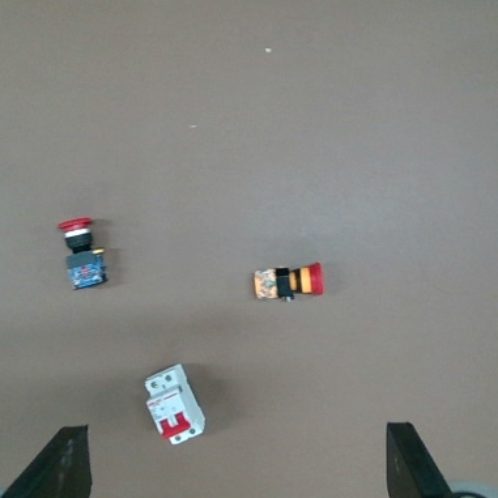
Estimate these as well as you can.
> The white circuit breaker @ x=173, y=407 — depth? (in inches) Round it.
21 in.
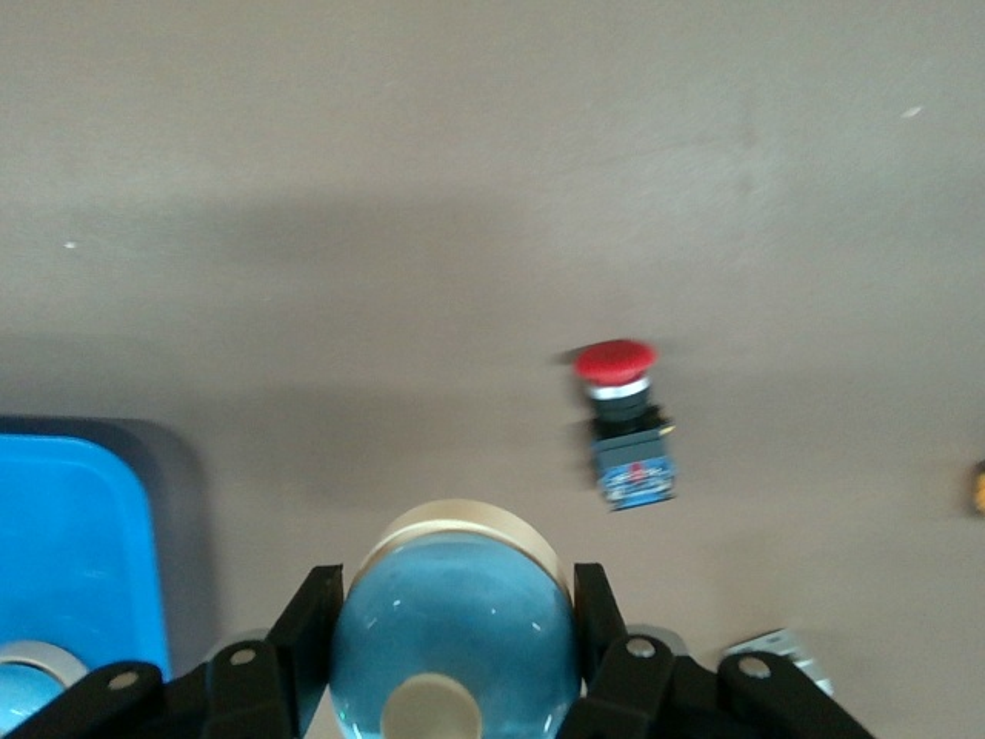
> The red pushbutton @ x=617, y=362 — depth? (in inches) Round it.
11 in.
